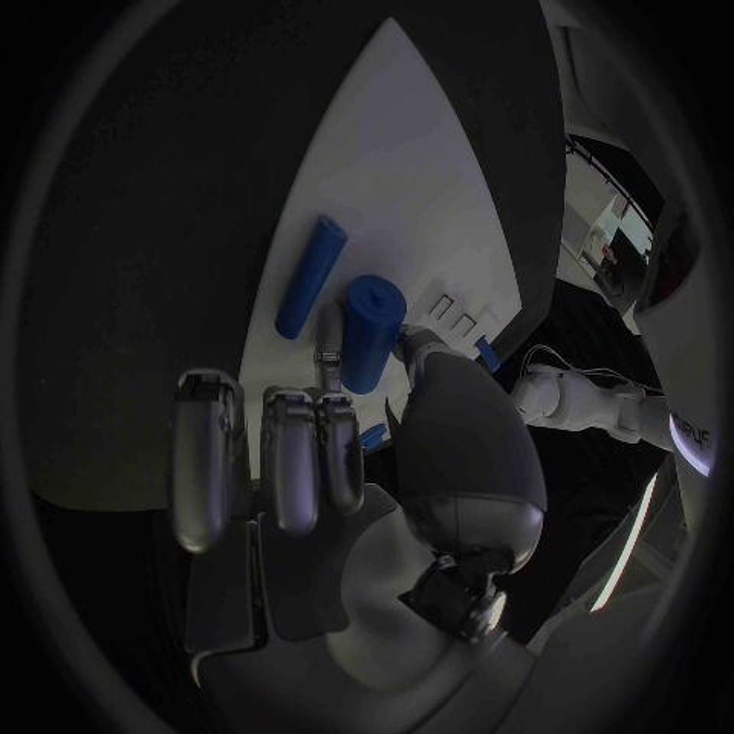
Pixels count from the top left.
Could a parallel gripper set to 3 cm close around the longer blue peg? Yes.
Ranking the longer blue peg and the stubby blue cylinder by distance from the camera, which comes out farther? That would be the stubby blue cylinder.
wondering how long the longer blue peg is
Report lengths in cm. Best guess, 4.8 cm.
